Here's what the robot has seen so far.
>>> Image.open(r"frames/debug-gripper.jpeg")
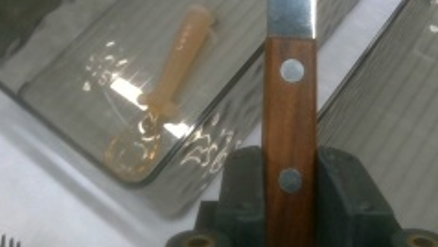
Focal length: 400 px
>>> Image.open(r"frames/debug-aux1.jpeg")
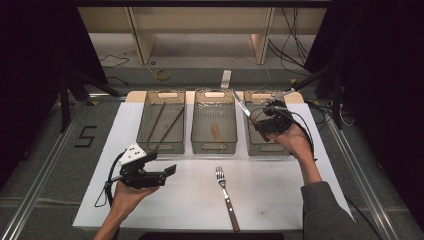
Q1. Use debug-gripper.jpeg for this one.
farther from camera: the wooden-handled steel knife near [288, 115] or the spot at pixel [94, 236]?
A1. The spot at pixel [94, 236]

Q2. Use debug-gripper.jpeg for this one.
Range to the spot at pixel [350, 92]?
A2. About 0.208 m

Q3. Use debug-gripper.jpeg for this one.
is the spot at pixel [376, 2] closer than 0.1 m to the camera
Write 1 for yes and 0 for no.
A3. 0

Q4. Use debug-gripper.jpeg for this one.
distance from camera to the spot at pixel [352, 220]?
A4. About 0.067 m

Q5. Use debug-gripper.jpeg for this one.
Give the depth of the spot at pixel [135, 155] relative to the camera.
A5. About 0.258 m

